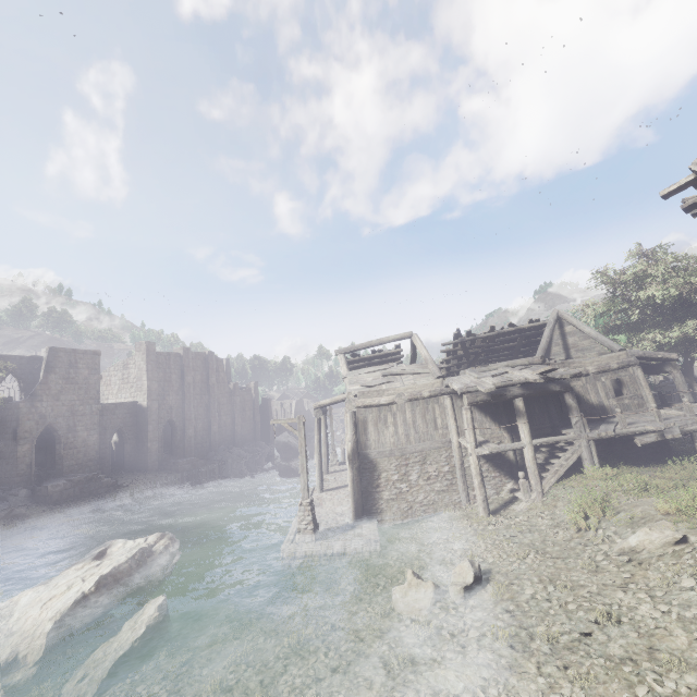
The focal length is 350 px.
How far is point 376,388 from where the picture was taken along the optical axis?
1778 cm

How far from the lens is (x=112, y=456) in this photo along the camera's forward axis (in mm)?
34875

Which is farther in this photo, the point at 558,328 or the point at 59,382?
the point at 59,382

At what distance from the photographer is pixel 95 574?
11258 mm

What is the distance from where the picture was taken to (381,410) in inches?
680

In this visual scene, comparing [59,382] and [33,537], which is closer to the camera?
[33,537]

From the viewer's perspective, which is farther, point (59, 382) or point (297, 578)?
point (59, 382)

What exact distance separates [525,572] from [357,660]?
16.7 feet

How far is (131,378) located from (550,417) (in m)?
36.8

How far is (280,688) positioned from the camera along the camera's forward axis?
7523 millimetres

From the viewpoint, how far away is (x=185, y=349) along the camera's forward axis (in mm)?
39906

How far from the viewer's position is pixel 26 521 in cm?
2033

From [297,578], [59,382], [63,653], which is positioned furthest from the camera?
[59,382]

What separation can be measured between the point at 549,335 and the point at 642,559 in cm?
1436

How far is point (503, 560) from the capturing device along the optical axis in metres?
10.6

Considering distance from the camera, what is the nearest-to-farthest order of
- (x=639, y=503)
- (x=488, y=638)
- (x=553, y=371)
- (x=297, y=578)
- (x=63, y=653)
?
(x=488, y=638) → (x=63, y=653) → (x=639, y=503) → (x=297, y=578) → (x=553, y=371)

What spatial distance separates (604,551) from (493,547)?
3.21 m

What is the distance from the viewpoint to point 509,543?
11.6 meters

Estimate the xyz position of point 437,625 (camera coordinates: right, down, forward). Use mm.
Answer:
(2147, 6704, 8430)

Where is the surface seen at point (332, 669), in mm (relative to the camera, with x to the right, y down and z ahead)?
(-353, 7172, 7793)

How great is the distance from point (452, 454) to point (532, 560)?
22.3 feet

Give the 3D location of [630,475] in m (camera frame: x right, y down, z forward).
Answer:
(10.75, 4.84, 13.30)

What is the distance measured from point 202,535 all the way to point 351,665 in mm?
14106
